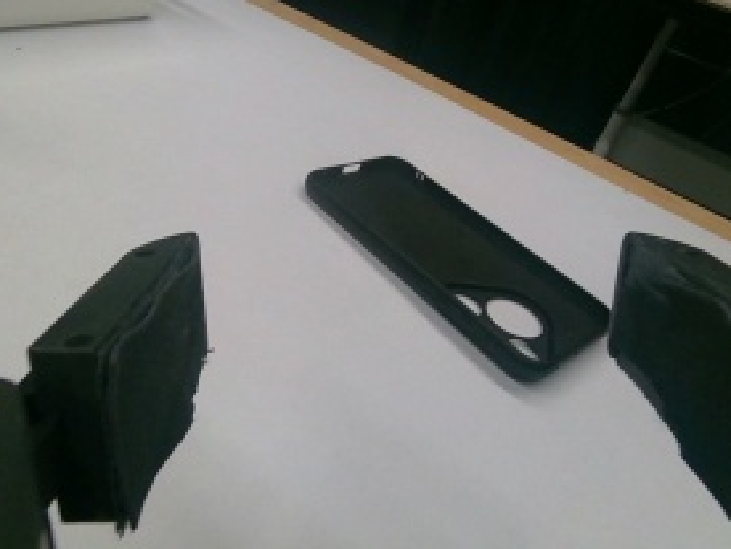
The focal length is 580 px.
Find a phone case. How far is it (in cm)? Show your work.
Pixel: (454, 263)
Edges: (338, 164), (573, 353)
Span in the image = sqrt((573 - 338)**2 + (353 - 164)**2) = 302 px
True span ~ 16.6 cm
Depth = focal length * true span / span in the image = 580 * 16.6 / 302 = 31.9 cm
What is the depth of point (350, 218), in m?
0.30
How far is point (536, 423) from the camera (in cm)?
22.9
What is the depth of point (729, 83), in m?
1.65
